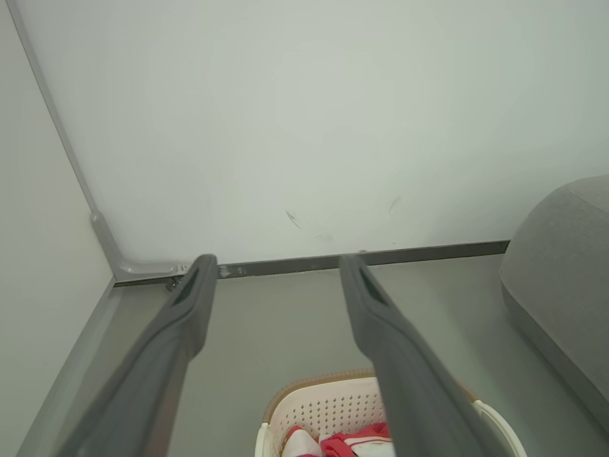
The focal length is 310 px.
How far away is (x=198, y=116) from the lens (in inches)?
26.34

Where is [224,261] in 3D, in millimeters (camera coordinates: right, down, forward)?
(-226, 92, 856)

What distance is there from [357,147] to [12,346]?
765 millimetres

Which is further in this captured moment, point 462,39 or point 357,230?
point 357,230

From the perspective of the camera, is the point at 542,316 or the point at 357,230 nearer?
the point at 542,316

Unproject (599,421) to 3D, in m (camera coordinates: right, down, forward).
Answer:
(0.494, 0.321, 0.493)

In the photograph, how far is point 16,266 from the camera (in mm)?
473

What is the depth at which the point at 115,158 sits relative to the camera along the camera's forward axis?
69.1 centimetres

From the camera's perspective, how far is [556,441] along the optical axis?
50.4cm

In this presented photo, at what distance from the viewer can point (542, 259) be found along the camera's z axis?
558 mm

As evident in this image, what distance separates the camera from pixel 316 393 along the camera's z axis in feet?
1.456

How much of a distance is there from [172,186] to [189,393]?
0.469 meters

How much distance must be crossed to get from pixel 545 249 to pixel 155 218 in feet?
2.771

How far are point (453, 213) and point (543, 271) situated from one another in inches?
12.94

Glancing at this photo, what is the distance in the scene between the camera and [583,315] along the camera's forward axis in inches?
18.87

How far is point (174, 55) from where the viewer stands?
0.610 m

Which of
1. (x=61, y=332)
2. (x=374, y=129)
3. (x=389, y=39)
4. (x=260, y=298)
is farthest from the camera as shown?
(x=260, y=298)

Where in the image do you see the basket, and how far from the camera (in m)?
(323, 405), 0.461 m
